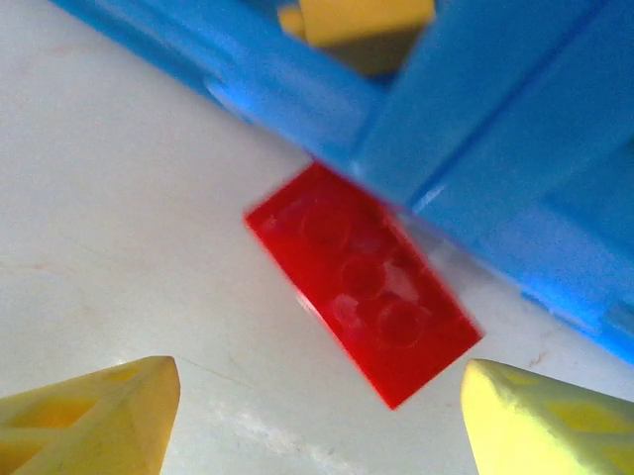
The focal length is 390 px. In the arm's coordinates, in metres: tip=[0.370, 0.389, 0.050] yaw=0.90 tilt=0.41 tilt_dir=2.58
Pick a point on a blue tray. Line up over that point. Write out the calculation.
Blue tray: pixel (475, 139)
Going straight down, the gripper lands at: (325, 335)
Error right in the image ≈ 0.023 m
Error up in the image ≈ 0.049 m
Image right, in the arm's axes = (cos(yaw), sin(yaw)) = (cos(0.90), sin(0.90)) = (0.622, 0.783)
Image up, in the arm's axes = (-sin(yaw), cos(yaw)) = (-0.783, 0.622)
Move = error right * image right + error up * image up = 0.023 * (0.622, 0.783) + 0.049 * (-0.783, 0.622) = (-0.024, 0.048) m
Goal = tip + move = (0.370, 0.389) + (-0.024, 0.048) = (0.346, 0.437) m
Distance to move = sqrt((-0.024)^2 + 0.048^2) = 0.054 m
Lined up before moving (within 0.02 m)? 0.054 >= 0.02, so no
